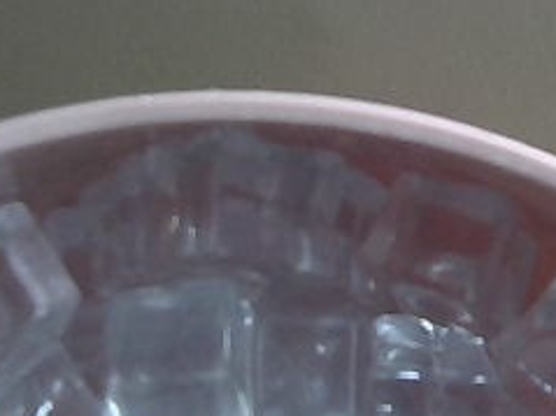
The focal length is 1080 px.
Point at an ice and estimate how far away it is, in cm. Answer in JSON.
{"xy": [447, 256], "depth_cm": 18.0}
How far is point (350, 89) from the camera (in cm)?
22.9
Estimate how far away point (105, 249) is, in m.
0.176
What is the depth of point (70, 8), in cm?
22.6
